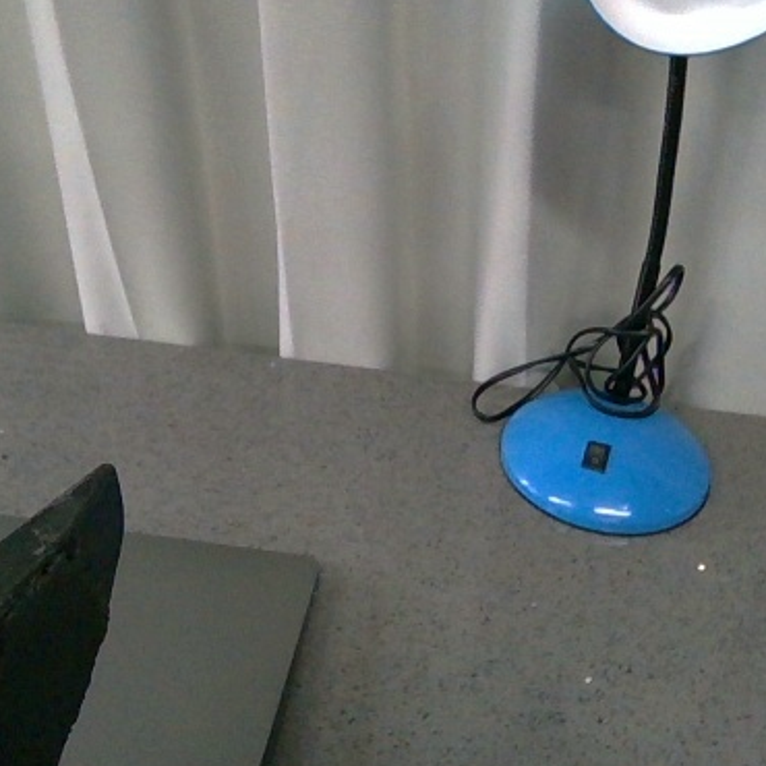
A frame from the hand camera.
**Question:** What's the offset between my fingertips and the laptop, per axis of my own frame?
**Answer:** Left 10.1 centimeters, then down 29.6 centimeters, then forward 19.6 centimeters.

